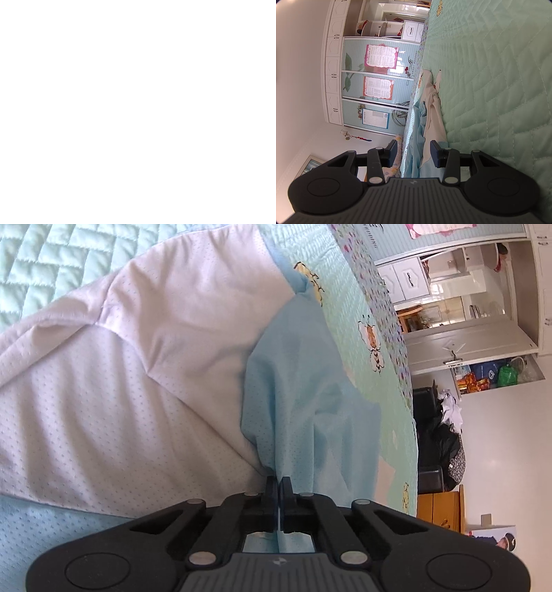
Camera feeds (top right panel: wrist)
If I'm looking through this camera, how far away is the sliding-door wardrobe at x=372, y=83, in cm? That's 246.4 centimetres.
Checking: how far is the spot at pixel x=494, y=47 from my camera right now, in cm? The depth is 7.4 centimetres.
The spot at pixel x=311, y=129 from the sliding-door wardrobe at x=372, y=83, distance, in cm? Around 179.3 centimetres, point to point.
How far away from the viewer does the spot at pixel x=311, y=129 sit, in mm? About 2166 millimetres.
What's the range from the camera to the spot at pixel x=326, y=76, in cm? I'd say 230.3 centimetres.
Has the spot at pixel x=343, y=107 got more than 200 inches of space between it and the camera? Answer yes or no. no
